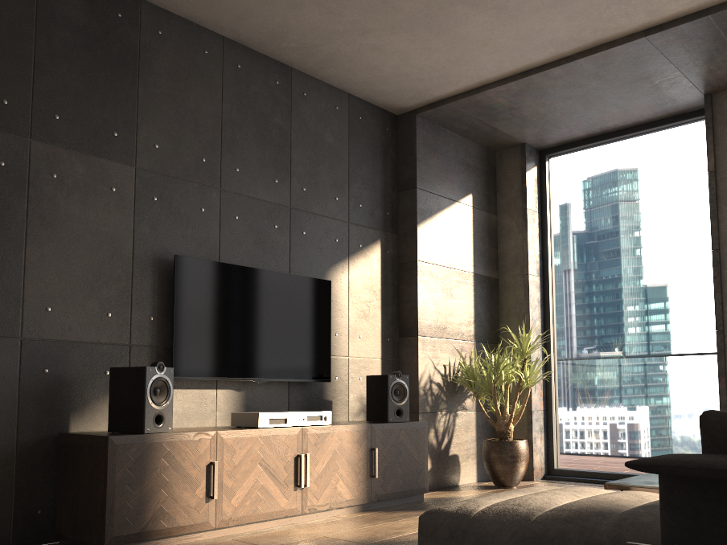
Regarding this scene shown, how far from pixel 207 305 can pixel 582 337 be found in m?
3.45

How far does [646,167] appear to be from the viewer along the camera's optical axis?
5.99 m

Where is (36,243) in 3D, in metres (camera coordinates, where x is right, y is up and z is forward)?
(-1.66, 0.14, 3.66)

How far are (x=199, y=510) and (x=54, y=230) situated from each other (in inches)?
64.1

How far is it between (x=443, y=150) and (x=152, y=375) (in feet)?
11.4

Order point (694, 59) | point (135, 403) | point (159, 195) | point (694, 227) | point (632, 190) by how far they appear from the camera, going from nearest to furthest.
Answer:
point (135, 403) < point (159, 195) < point (694, 59) < point (694, 227) < point (632, 190)

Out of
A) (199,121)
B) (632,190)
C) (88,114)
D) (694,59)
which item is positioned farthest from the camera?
(632,190)

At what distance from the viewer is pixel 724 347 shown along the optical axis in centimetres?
512

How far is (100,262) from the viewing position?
390 cm

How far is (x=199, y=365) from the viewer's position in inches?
164

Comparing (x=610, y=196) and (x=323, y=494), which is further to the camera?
(x=610, y=196)

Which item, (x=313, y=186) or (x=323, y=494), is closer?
(x=323, y=494)

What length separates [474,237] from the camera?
6.30 meters

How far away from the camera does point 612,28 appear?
462 centimetres

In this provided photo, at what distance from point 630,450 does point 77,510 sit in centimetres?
431

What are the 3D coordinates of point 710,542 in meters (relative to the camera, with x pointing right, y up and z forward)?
(0.86, -0.67, 1.71)

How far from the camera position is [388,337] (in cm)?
559

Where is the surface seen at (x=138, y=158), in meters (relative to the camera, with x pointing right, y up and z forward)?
(-1.29, 0.65, 4.16)

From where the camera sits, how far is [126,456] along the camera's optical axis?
3300 mm

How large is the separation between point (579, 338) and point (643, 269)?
2.63 ft

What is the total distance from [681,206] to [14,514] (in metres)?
5.16

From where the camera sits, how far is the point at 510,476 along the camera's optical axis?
546 centimetres

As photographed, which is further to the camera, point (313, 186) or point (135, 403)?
point (313, 186)
